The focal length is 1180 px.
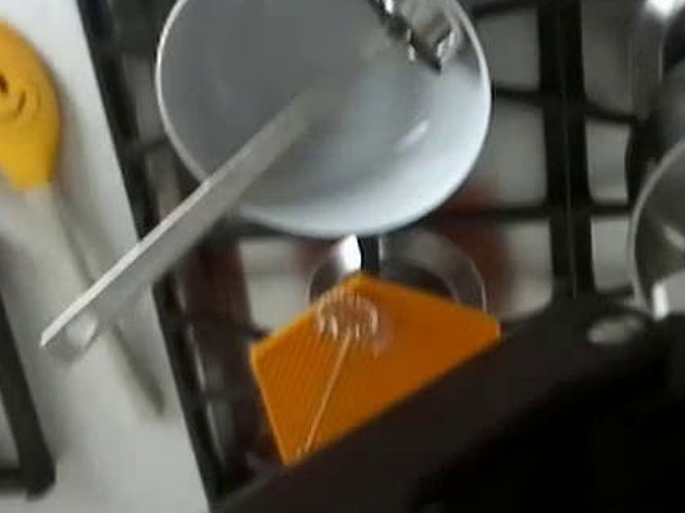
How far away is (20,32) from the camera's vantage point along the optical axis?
678mm

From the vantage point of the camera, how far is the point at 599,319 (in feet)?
0.407

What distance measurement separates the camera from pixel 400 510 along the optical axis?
9.9 cm

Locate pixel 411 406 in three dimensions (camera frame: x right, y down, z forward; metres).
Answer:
(0.007, 0.014, 0.113)

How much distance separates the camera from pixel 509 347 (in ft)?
0.395

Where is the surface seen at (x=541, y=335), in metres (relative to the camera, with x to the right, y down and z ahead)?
(0.020, 0.008, 0.120)

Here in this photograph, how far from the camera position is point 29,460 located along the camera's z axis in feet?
2.851

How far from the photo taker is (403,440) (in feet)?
0.354

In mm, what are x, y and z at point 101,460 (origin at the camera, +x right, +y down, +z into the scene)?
(-161, 139, 877)

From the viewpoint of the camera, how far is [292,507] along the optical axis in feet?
0.331

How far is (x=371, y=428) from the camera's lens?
0.362ft

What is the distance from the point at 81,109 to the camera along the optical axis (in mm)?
698
